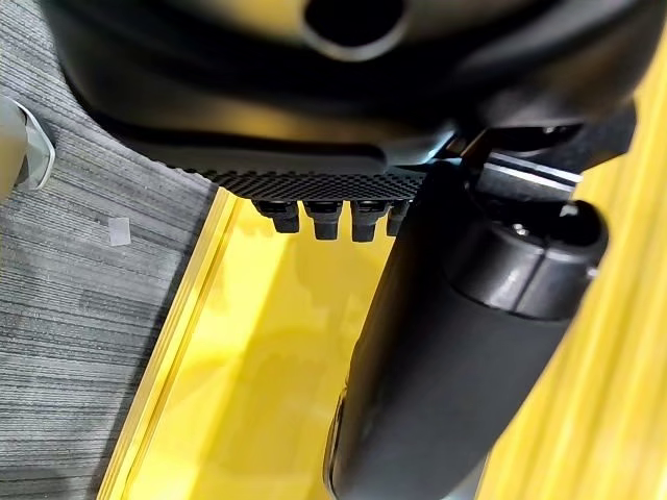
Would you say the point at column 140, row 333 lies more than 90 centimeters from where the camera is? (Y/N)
N

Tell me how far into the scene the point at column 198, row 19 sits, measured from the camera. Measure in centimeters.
3.6

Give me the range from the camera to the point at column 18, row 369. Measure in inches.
16.5

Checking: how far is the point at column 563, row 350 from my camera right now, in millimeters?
100

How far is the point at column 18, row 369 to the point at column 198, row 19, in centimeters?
60.3

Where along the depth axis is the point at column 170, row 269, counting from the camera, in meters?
0.535

